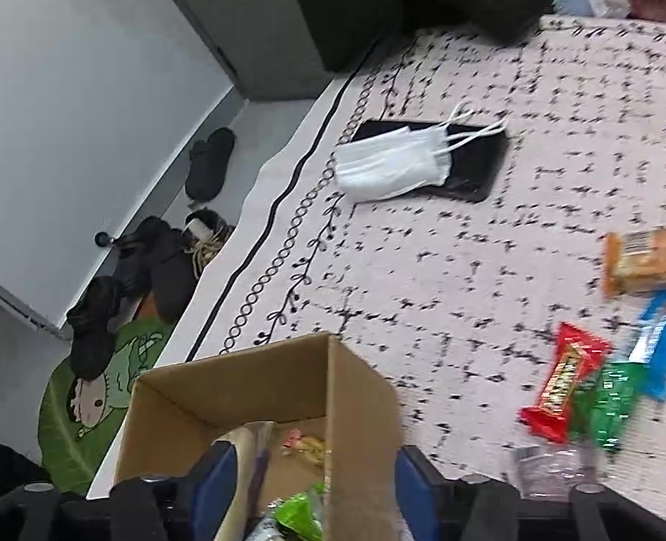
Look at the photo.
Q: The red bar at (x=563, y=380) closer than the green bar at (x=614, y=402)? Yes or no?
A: No
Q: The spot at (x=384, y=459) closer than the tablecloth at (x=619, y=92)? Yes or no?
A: Yes
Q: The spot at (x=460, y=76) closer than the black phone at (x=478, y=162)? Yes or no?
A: No
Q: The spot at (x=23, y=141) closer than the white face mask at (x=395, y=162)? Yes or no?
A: No
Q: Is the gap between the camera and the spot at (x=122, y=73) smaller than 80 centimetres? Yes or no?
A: No
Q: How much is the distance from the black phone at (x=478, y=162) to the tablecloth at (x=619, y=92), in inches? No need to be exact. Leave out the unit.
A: 6
